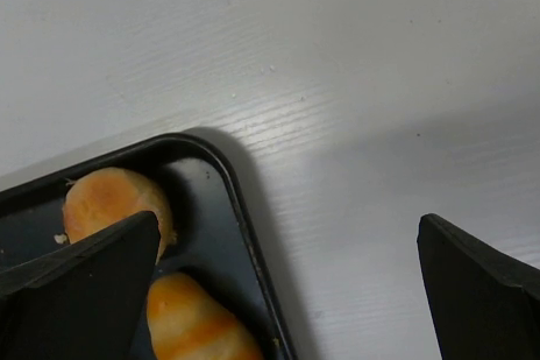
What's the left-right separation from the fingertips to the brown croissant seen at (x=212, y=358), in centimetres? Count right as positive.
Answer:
-4.7
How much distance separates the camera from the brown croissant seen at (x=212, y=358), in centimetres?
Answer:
26.5
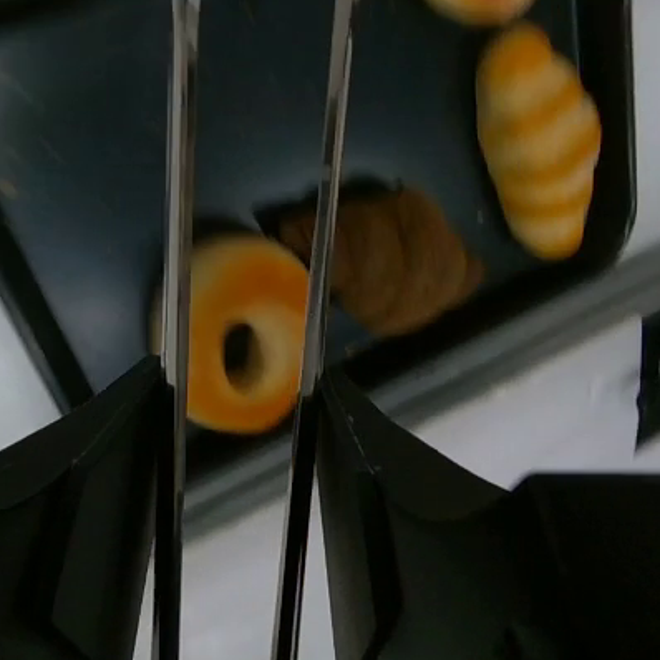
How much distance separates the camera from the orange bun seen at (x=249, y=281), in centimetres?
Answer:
29.1
